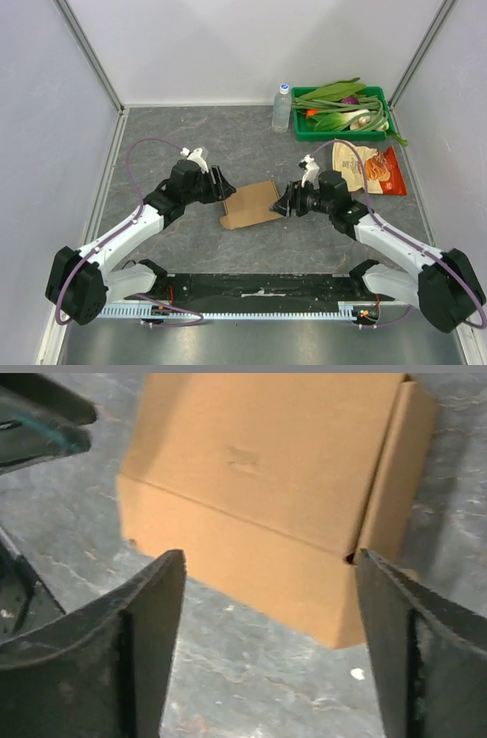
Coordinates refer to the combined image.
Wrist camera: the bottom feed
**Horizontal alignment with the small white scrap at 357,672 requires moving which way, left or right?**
right

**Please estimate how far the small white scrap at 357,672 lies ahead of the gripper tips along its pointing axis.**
about 9 mm

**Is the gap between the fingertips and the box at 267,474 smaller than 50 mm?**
no

